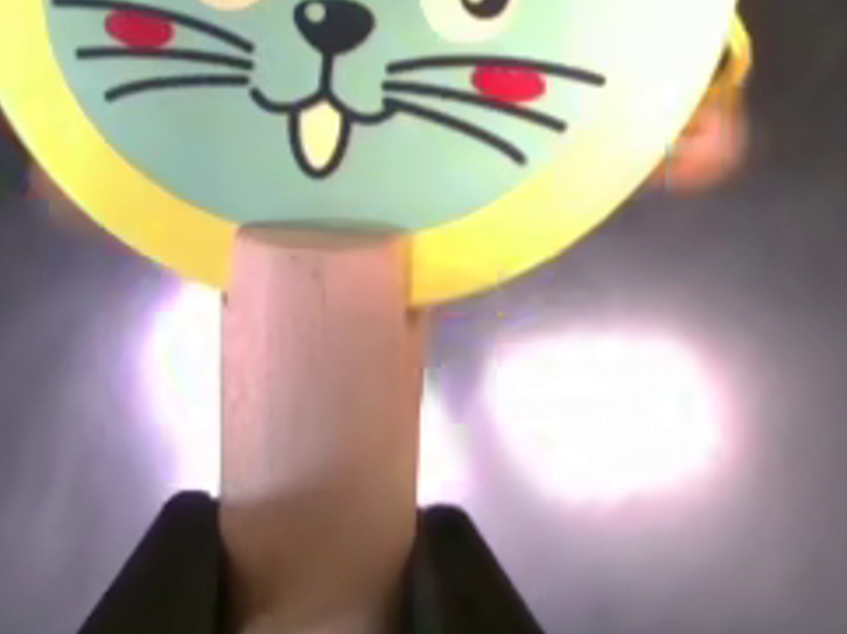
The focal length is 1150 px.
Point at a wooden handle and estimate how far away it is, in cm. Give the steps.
Pixel: (323, 338)
Endpoints: (222, 509), (414, 509)
Apparent span = 414 - 222 = 192 px
True span: about 1.4 cm
Depth = focal length * true span / apparent span = 1150 * 1.4 / 192 = 8.4 cm
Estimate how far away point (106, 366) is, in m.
0.304
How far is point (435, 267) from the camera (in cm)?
7.9
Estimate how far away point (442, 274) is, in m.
0.079
